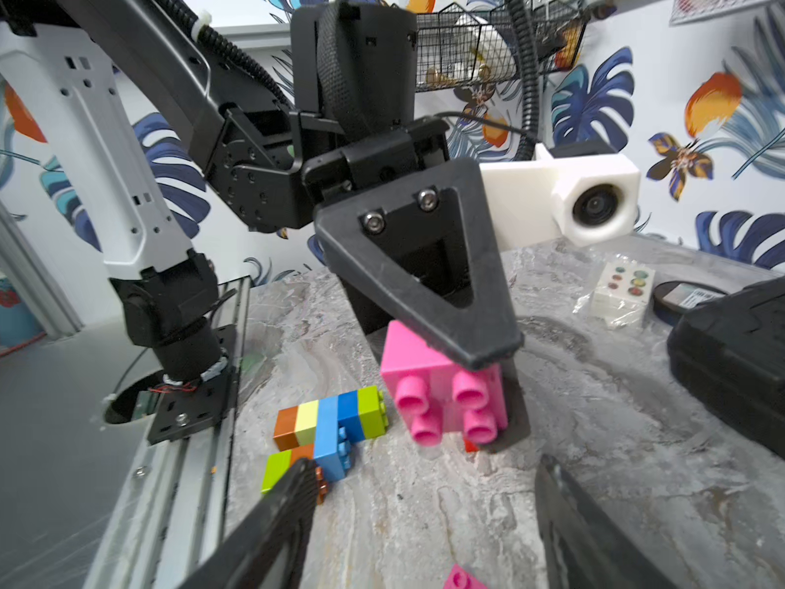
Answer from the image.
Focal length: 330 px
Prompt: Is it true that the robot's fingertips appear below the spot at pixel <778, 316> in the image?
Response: yes

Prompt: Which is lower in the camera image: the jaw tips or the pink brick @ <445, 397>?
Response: the jaw tips

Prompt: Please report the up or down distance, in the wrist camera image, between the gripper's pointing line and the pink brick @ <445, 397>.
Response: up 2.3 cm

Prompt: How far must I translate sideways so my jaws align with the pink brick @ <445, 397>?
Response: right 0.5 cm

